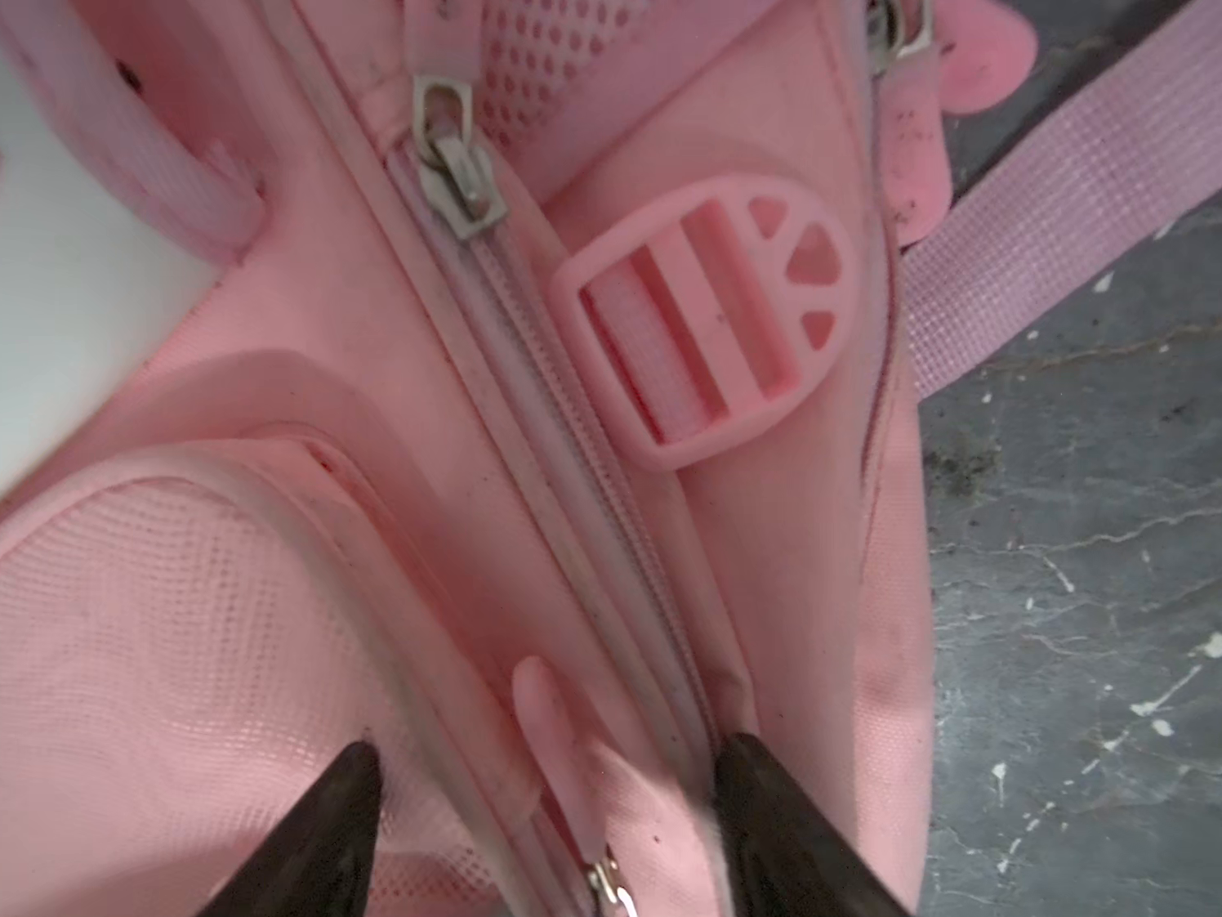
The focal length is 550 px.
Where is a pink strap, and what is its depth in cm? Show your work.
Location: (1071, 219)
Endpoints: (1061, 107), (1150, 232)
Size in the image = √((1150 - 1061)² + (232 - 107)²) = 153 px
Physical size ≈ 2.6 cm
Depth = focal length · physical size / size in the image = 550 · 2.6 / 153 = 9.3 cm
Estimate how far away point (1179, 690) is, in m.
0.116
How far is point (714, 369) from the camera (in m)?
0.079
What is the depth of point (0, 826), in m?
0.110
